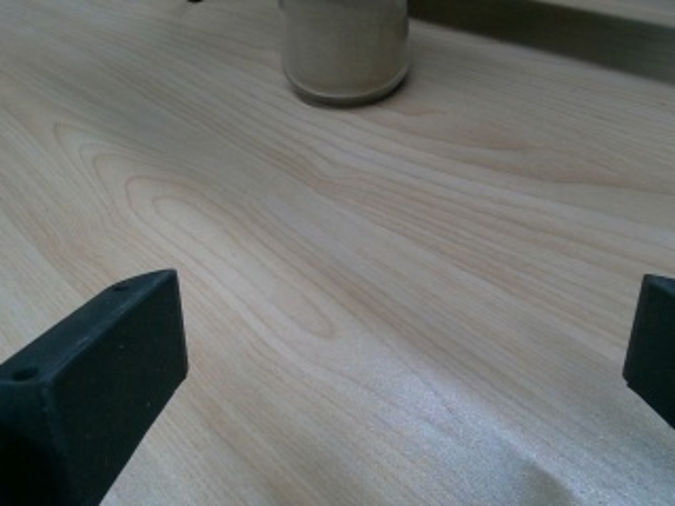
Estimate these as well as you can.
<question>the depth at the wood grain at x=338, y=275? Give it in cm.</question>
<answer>20.5 cm</answer>
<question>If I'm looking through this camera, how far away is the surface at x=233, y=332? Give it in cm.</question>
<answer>18.9 cm</answer>
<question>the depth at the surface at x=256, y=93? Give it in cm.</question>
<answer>33.1 cm</answer>
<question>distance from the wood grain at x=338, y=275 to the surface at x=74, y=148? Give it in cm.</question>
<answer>20.6 cm</answer>
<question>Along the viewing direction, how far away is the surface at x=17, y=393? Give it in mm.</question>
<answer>57 mm</answer>
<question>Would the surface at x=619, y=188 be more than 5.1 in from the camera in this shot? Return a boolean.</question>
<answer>True</answer>
